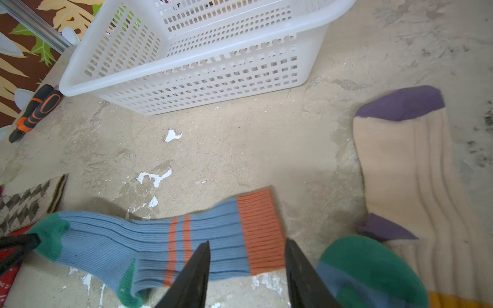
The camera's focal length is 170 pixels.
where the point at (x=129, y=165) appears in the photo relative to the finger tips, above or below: Above
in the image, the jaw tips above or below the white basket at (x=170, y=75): Below
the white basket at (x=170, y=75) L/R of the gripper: Left
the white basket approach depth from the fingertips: 15 centimeters
